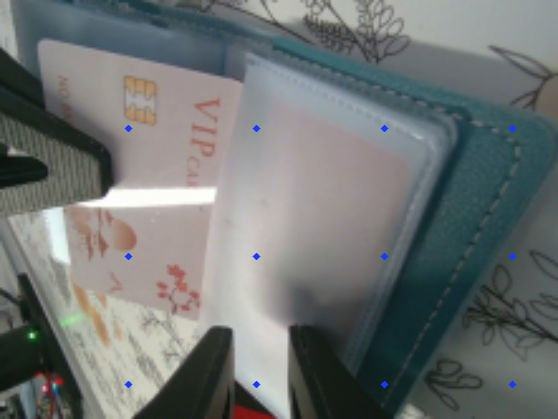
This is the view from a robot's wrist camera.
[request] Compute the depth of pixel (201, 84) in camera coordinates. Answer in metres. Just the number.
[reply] 0.09
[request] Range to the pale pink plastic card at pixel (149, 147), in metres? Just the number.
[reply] 0.10
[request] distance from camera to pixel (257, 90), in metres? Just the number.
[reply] 0.08
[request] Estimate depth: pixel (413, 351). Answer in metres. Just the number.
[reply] 0.08
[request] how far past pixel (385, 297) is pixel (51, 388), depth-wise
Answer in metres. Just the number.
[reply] 0.33
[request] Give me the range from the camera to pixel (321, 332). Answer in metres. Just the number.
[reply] 0.09
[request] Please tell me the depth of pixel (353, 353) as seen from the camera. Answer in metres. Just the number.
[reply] 0.09
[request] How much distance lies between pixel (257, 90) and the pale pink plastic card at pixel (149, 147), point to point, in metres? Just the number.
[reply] 0.03
